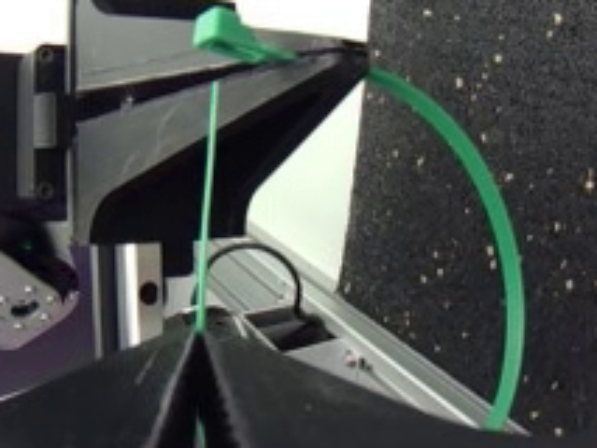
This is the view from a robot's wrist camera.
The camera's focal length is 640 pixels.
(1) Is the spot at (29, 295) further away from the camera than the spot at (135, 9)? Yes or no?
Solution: Yes
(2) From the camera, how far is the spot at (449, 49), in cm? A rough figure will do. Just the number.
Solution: 39
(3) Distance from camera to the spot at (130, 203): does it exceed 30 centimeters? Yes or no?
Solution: No
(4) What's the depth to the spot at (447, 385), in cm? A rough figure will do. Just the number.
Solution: 42
